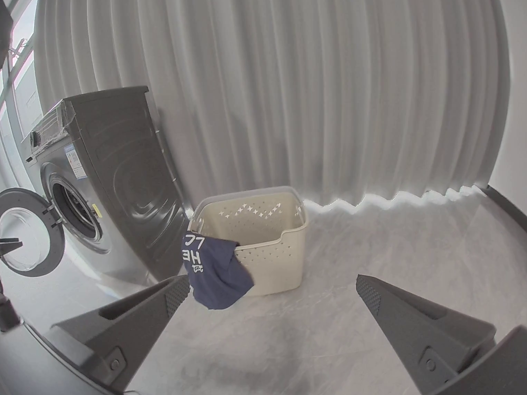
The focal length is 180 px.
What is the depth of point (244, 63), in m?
0.682
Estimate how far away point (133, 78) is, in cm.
72.0
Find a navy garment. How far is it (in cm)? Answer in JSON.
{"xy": [218, 280], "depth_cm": 47.7}
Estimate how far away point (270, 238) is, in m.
0.808
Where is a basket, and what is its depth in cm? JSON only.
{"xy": [266, 221], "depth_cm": 75.9}
